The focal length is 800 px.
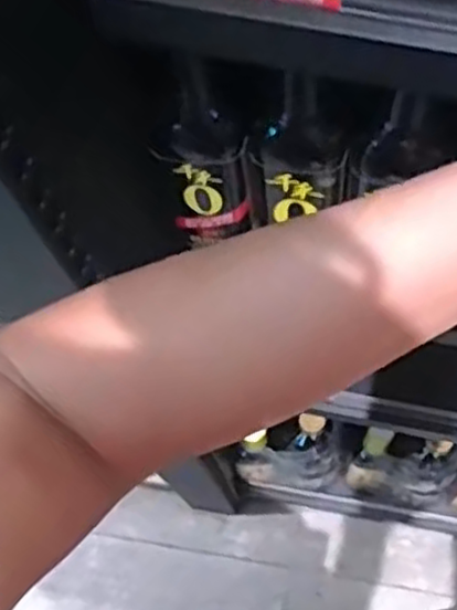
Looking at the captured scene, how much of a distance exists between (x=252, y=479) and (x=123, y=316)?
941 millimetres

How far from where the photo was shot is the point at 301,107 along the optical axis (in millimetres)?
465

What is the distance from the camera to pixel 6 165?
372 millimetres

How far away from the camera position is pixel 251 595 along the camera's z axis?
131.0 cm

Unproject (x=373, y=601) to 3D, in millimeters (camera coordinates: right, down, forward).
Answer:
(240, 492, 1275)

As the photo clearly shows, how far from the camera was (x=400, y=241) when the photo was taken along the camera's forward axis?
0.837 feet

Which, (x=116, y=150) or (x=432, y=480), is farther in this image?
(x=432, y=480)

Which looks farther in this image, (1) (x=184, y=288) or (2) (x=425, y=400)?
(2) (x=425, y=400)

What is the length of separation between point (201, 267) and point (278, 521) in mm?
1151

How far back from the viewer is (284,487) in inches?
47.74

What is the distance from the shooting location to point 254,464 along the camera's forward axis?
3.752 feet

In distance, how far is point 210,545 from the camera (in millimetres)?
1364

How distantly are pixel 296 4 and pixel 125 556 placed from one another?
1166mm

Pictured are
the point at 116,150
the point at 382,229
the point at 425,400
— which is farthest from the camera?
the point at 425,400

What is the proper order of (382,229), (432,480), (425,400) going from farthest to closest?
(432,480) > (425,400) > (382,229)

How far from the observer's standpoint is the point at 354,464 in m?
1.10

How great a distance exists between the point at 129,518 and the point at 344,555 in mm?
372

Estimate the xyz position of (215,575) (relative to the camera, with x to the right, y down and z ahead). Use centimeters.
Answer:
(-2.0, 45.6, 133.4)

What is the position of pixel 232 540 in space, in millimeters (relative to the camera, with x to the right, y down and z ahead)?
(8, 406, 1358)

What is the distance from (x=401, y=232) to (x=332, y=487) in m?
1.01

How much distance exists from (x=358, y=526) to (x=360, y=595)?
0.368 ft

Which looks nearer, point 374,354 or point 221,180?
point 374,354

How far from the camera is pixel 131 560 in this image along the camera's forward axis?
4.435 ft
